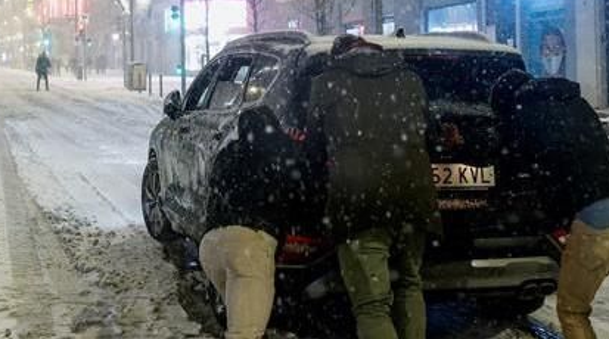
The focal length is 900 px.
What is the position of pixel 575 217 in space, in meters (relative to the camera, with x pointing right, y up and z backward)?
(1.17, -0.21, -3.98)

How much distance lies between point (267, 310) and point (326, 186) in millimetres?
592

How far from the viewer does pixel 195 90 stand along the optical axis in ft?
22.9

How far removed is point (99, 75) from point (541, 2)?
48.9 m

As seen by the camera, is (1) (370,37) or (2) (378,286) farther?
(1) (370,37)

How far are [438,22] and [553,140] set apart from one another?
3084 cm

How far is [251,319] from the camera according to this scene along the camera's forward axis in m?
3.54

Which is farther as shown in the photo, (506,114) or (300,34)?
(300,34)

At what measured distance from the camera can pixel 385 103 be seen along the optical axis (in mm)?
3883

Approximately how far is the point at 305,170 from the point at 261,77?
72.8 inches

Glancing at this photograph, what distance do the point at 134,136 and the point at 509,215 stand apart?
14289 mm

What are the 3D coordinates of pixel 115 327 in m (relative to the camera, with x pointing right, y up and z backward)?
(-1.14, -0.96, -5.35)

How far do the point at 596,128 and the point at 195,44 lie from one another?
56677 millimetres

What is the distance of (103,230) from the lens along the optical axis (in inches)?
326

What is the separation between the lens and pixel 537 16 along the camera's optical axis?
95.5 feet

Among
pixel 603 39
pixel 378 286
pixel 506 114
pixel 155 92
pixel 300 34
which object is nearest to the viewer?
pixel 378 286

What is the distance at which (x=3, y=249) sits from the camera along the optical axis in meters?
7.43

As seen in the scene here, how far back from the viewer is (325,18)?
125ft

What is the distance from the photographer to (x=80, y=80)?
58.4 m

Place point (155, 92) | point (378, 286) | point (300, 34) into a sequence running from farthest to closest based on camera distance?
point (155, 92) → point (300, 34) → point (378, 286)

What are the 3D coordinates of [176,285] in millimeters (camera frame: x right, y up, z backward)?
(-917, -825, -6328)

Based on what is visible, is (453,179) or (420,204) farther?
(453,179)

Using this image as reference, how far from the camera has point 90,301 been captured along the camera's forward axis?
5916 millimetres
